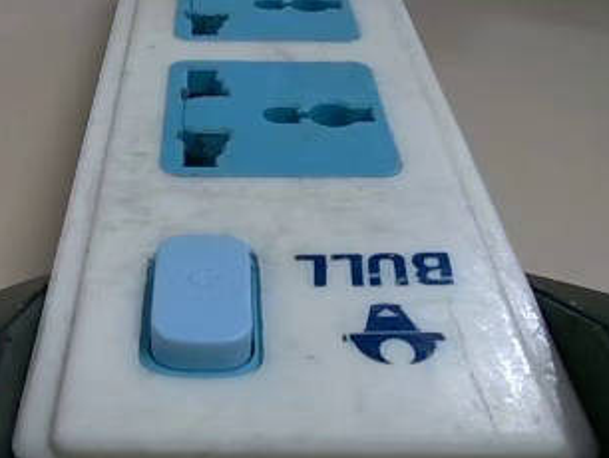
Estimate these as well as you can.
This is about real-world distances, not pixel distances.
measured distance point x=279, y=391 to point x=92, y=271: 2.6 centimetres
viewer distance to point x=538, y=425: 7.6 centimetres
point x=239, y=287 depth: 8.2 centimetres
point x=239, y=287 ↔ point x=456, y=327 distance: 2.3 centimetres
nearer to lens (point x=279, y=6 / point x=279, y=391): point x=279, y=391
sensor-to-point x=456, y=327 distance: 8.5 centimetres
